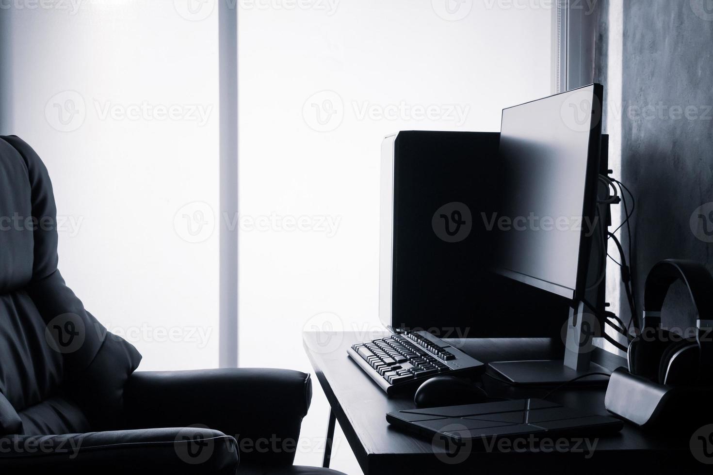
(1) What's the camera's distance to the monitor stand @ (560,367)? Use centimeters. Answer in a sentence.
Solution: Relative to the camera, the monitor stand @ (560,367) sits at a depth of 154.3 centimeters.
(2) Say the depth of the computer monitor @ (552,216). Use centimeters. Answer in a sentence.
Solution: Measured from the camera, the computer monitor @ (552,216) is 146.1 centimeters away.
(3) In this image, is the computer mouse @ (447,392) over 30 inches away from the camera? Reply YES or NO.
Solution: YES.
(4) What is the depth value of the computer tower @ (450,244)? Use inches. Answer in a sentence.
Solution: In camera coordinates, the computer tower @ (450,244) has a depth of 70.6 inches.
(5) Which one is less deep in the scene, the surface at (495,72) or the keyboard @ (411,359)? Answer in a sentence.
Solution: Of the surface at (495,72) and the keyboard @ (411,359), nearest the camera position is the keyboard @ (411,359).
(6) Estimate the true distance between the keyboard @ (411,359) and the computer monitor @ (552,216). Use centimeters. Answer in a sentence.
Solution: In the real scene, the keyboard @ (411,359) and the computer monitor @ (552,216) are separated by 33.6 centimeters, point to point.
